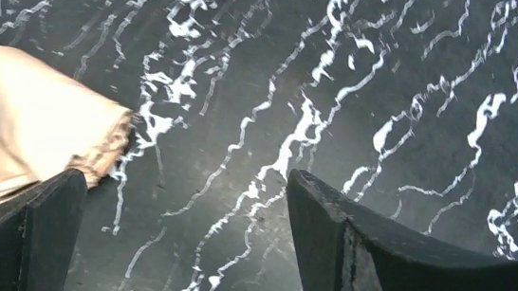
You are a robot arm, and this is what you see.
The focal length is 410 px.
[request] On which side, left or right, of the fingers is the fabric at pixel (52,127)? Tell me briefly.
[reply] Should be left.
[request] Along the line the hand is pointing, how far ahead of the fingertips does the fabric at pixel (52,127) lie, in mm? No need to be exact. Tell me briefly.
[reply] Still 89 mm.
